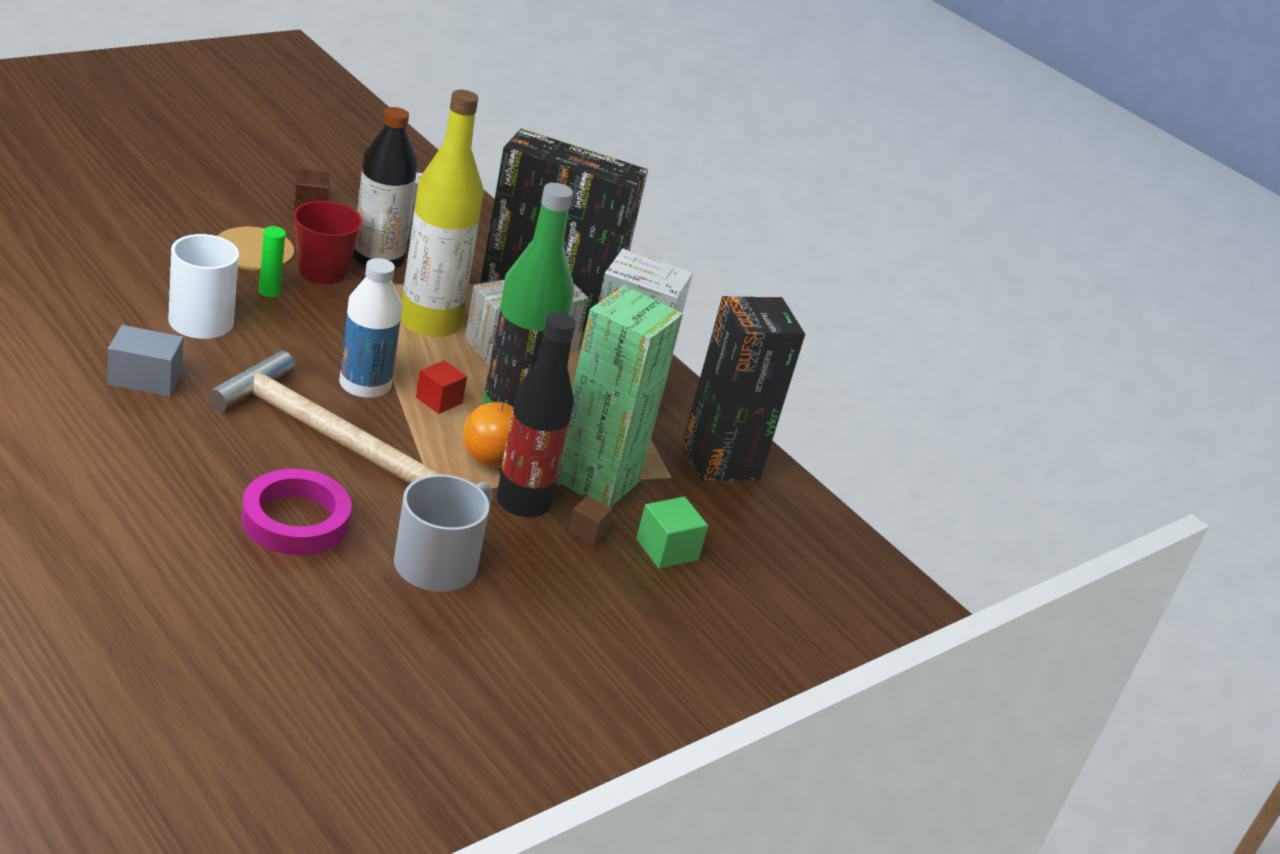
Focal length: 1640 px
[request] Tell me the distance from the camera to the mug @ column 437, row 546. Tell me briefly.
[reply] Close to 1.59 m.
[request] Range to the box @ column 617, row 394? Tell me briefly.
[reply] Roughly 1.71 m from the viewpoint.
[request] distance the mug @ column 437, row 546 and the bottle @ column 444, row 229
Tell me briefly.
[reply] Straight line: 0.46 m.
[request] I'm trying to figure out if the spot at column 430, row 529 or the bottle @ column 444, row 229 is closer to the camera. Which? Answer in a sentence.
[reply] The spot at column 430, row 529 is closer.
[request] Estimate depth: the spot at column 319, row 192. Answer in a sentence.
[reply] The depth is 2.14 m.
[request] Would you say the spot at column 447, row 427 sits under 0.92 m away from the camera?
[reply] No
